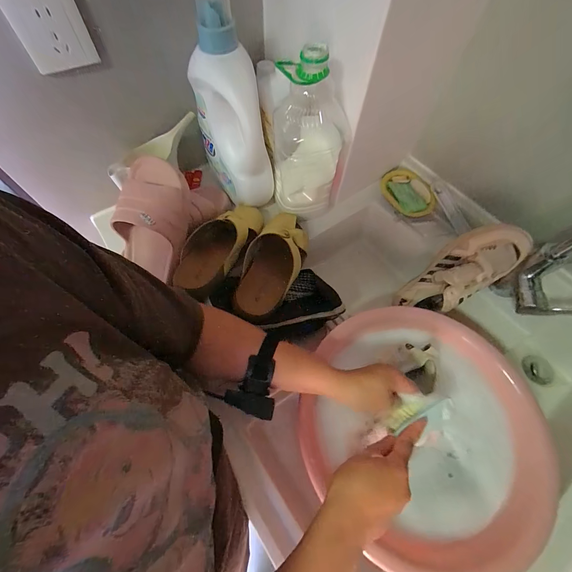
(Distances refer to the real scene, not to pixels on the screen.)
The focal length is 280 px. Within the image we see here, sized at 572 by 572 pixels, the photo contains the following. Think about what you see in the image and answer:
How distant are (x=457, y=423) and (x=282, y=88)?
2.167 feet

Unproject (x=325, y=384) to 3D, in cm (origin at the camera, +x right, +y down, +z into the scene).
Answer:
(5.3, 13.2, 37.6)

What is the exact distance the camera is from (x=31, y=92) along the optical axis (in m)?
0.431

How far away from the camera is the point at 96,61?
16.65 inches

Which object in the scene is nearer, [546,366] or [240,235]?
[240,235]

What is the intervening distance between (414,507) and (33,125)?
894 millimetres

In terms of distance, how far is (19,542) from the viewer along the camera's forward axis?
133mm

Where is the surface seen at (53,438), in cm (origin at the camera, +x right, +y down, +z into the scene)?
(-13.5, 8.8, 15.5)

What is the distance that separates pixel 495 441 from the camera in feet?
1.461

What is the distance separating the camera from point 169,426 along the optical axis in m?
0.219

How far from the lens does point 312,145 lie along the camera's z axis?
468mm

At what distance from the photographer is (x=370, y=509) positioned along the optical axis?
289 millimetres

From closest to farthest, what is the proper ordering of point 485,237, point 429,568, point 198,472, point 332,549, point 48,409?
point 48,409, point 198,472, point 332,549, point 429,568, point 485,237

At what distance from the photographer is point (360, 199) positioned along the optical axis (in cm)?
64.5

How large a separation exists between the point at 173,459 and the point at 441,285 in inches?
21.23

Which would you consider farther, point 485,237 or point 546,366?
point 546,366

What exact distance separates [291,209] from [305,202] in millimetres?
35

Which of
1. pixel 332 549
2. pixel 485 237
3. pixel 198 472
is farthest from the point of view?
pixel 485 237

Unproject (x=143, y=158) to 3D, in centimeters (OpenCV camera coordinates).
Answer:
(-25.1, -22.4, 47.7)

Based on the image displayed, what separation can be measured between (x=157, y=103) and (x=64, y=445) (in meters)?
0.654

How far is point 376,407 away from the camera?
37.0 centimetres

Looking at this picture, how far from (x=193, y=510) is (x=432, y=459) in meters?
0.405

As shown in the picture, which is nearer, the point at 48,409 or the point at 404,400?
the point at 48,409
